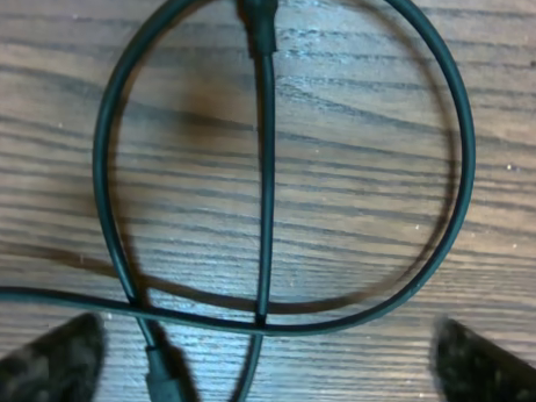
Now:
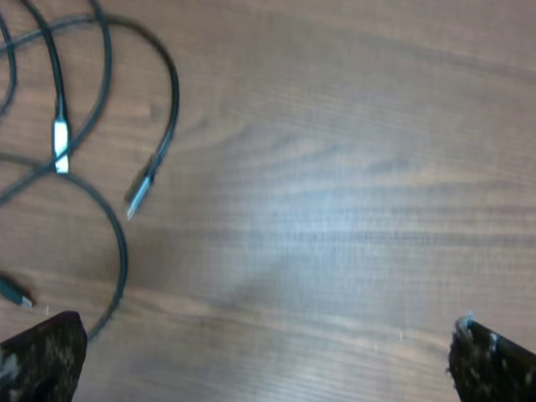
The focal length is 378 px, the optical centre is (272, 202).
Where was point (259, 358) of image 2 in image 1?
out of view
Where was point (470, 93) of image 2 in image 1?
out of view
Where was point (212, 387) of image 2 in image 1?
out of view
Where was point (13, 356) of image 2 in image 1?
on the gripper
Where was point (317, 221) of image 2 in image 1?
out of view
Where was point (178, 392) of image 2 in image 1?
out of view
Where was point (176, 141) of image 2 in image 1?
out of view
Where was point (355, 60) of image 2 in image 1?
out of view
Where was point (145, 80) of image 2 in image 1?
out of view
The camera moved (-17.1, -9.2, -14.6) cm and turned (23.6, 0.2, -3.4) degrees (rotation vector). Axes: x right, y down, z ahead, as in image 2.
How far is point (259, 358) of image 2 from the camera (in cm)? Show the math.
Match in image 1: out of view, so can't triangulate
Estimated depth ≈ 24.7 cm
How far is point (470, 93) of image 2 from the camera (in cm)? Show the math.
Match in image 1: out of view, so can't triangulate
Estimated depth ≈ 28.9 cm
